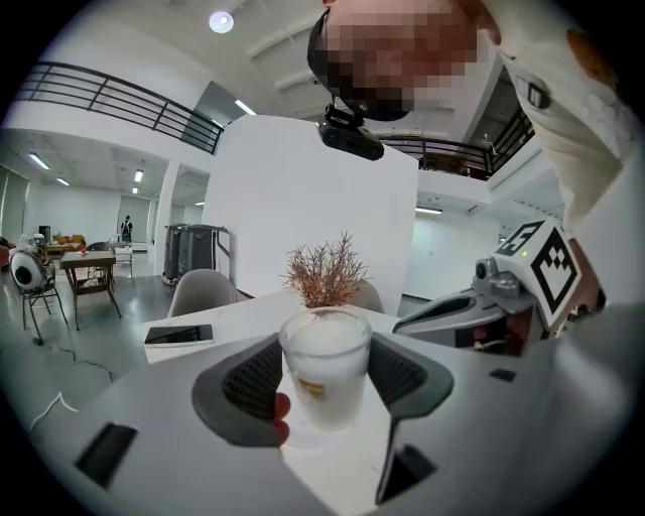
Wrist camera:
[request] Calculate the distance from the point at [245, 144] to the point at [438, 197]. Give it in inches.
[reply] Looks like 156.3in.
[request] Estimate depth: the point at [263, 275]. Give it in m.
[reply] Close to 2.049m.
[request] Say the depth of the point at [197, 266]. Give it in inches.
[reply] 66.3in from the camera.
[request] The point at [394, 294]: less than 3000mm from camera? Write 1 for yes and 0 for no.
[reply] 1
